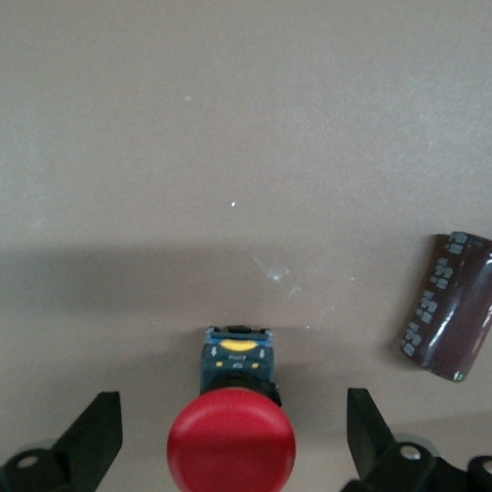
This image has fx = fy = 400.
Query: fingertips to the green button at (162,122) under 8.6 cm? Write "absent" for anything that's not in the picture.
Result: absent
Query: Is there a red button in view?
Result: yes
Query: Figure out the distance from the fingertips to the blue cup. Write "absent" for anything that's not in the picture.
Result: absent
